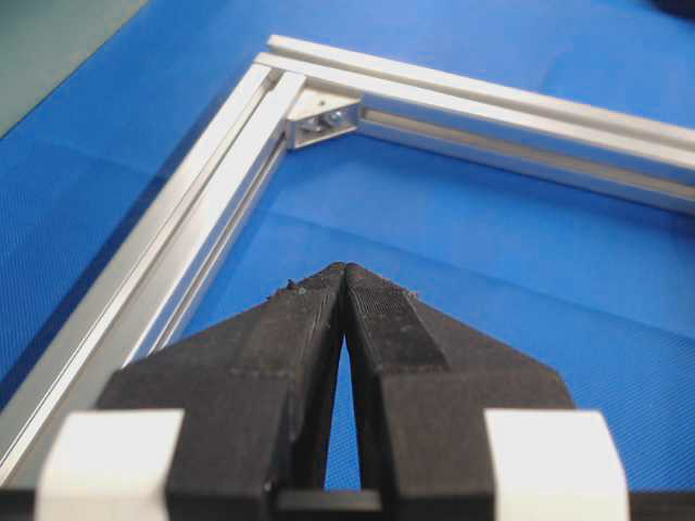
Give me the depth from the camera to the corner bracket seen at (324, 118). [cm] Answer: It's about 33.9 centimetres away.
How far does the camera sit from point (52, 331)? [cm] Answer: It's 26.9 centimetres away.
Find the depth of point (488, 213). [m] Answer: I'd estimate 0.323 metres.
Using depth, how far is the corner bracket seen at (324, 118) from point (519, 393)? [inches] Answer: Estimated: 11.0 inches.
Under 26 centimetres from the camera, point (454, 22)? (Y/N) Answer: N
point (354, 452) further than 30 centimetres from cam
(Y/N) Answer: N
